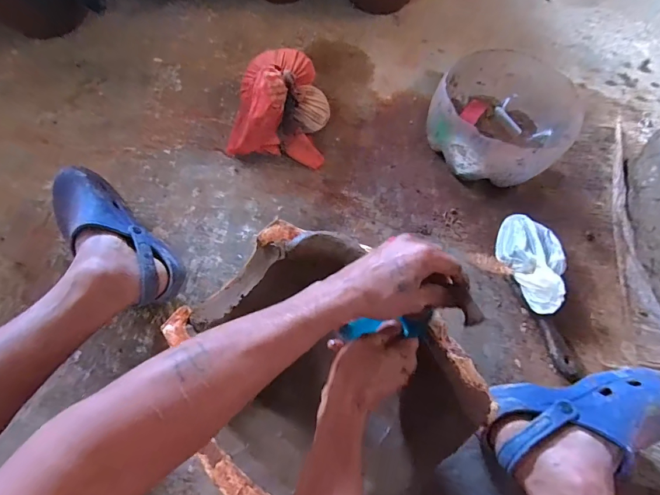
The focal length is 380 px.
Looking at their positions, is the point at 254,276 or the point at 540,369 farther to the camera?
the point at 540,369

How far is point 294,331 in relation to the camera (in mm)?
319

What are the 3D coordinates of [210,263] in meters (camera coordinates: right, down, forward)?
(-0.200, 0.027, 0.617)

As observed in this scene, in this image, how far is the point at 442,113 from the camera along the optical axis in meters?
0.667

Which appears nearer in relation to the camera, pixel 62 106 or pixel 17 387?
pixel 17 387

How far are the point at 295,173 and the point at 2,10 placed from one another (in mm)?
642

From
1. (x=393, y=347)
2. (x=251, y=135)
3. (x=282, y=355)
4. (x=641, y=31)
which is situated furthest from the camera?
(x=641, y=31)

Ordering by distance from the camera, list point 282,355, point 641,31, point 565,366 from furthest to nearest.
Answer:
point 641,31 > point 565,366 > point 282,355

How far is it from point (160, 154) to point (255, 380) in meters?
0.547

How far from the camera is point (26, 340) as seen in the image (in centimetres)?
40.1

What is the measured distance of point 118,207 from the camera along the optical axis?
555mm

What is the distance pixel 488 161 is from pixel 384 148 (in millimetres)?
194

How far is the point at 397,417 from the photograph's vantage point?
49.7 cm

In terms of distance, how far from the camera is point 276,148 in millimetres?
675

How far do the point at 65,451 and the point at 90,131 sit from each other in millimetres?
695

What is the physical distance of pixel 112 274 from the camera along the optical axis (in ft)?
1.561

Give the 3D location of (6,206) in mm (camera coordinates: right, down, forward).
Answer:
(-565, -71, 618)

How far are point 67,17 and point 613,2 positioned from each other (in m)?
1.367

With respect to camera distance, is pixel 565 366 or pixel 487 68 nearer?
pixel 565 366

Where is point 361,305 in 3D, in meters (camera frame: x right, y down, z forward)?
(0.028, 0.053, 0.354)

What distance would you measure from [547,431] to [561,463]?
32mm

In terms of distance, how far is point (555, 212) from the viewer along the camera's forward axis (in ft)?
2.448

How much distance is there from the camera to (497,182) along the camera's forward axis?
71.5 centimetres
